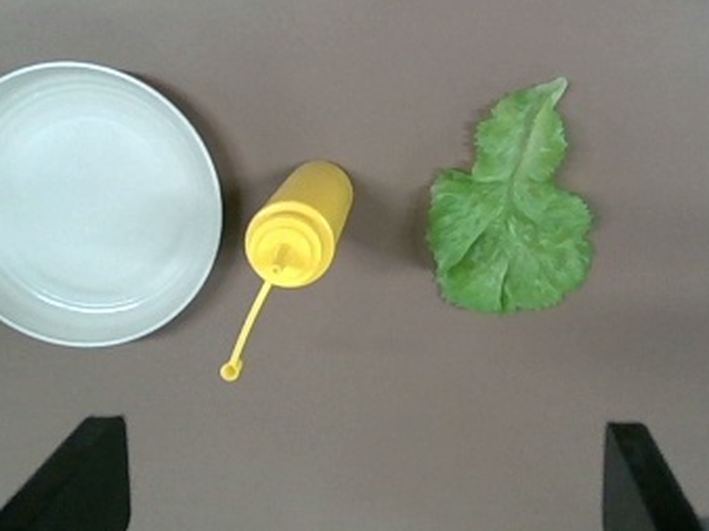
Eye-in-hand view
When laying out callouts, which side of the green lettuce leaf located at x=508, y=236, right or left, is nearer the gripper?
Left.

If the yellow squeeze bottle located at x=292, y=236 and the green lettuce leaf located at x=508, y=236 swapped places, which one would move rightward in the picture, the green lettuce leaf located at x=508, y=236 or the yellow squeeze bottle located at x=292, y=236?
The yellow squeeze bottle.

